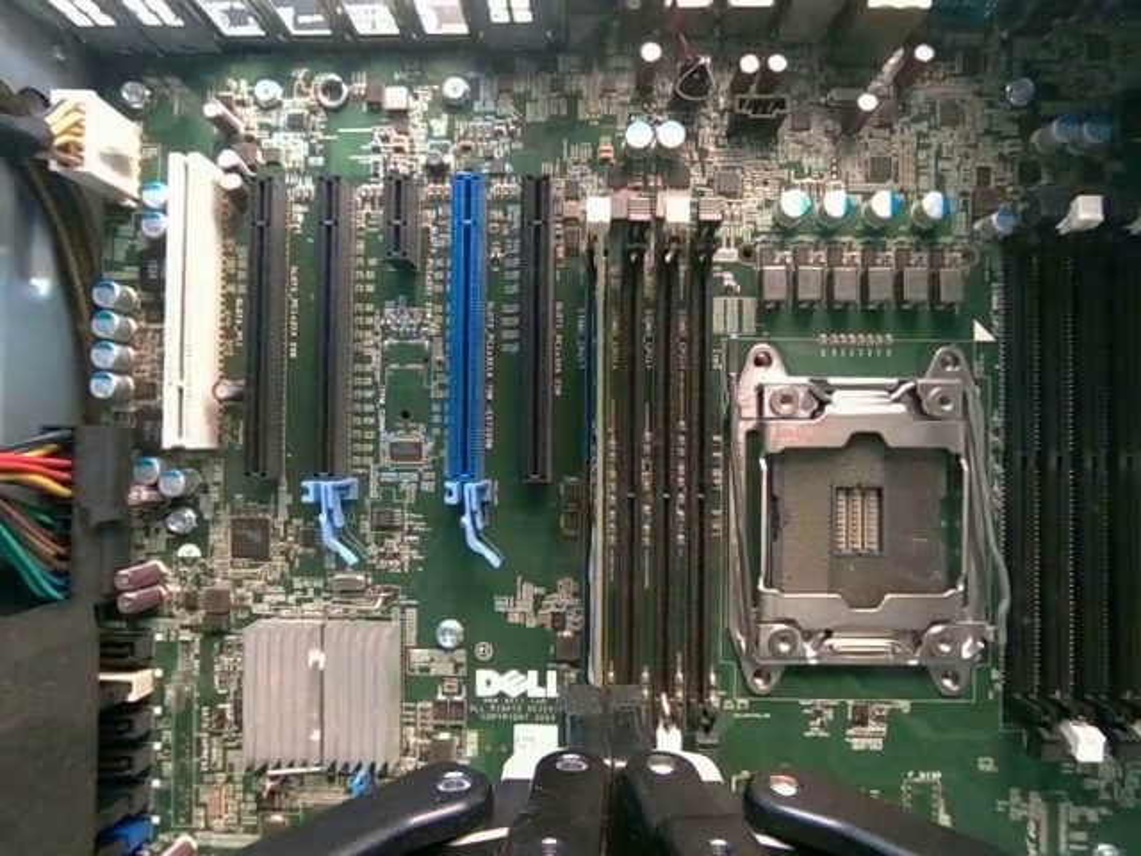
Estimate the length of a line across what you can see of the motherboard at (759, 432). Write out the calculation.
Real size ~ 29.8 cm
Edge pixels: (134, 432), (1127, 432)
Apparent size = 1127 - 134 = 993 px
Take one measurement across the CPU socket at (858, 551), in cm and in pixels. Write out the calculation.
Real size ~ 8.5 cm
Edge pixels: (857, 665), (860, 378)
Apparent size = sqrt((860 - 857)**2 + (665 - 378)**2) = 287 px
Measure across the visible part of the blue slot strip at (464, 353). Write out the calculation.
Real size ~ 10.9 cm
Edge pixels: (455, 176), (474, 551)
Apparent size = sqrt((474 - 455)**2 + (551 - 176)**2) = 375 px
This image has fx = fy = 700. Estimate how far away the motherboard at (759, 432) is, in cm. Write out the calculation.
Distance = focal length * real size / apparent size = 700 * 29.8 / 993 = 21.0 cm
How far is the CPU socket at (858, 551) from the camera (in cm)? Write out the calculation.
Distance = focal length * real size / apparent size = 700 * 8.5 / 287 = 20.7 cm
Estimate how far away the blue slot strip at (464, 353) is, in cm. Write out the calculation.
Distance = focal length * real size / apparent size = 700 * 10.9 / 375 = 20.3 cm
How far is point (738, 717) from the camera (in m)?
0.210
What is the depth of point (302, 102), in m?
0.218
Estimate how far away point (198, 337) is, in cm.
20.7
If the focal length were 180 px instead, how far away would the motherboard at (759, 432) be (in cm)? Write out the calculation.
Distance = focal length * real size / apparent size = 180 * 29.8 / 993 = 5.4 cm
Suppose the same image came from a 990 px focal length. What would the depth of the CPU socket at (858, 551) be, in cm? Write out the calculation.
Distance = focal length * real size / apparent size = 990 * 8.5 / 287 = 29.3 cm
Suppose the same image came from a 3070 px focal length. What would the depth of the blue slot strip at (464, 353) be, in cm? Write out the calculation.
Distance = focal length * real size / apparent size = 3070 * 10.9 / 375 = 89.2 cm
